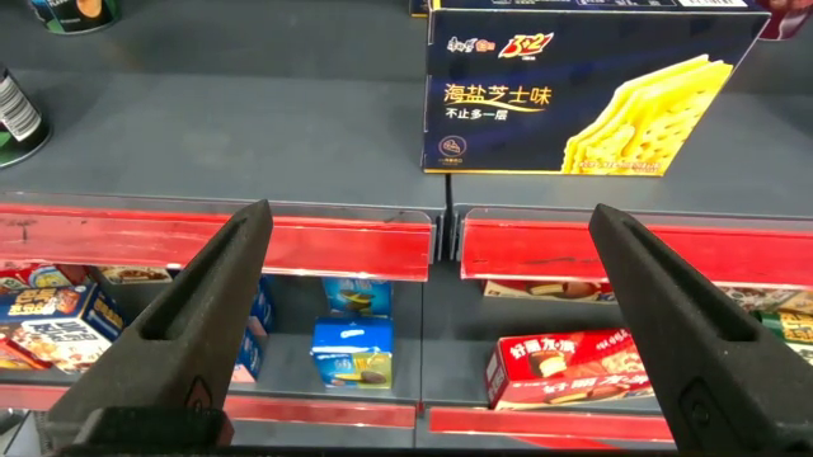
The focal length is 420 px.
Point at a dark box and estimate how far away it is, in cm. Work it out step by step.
Position in the image: (578, 89)
Endpoints: (428, 87), (722, 87)
Size in the image = 722 - 428 = 294 px
Real size: about 15.4 cm
Depth = focal length * real size / size in the image = 420 * 15.4 / 294 = 22.0 cm
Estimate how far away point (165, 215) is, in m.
0.26
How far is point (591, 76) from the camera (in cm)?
21.6
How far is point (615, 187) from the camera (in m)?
0.26
